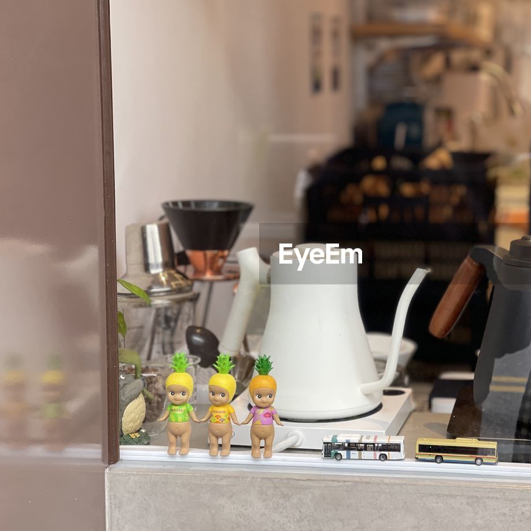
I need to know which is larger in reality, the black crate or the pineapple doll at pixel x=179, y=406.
black crate
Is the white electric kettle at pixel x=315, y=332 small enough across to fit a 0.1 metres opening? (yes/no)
No
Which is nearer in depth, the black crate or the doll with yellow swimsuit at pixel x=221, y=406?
doll with yellow swimsuit
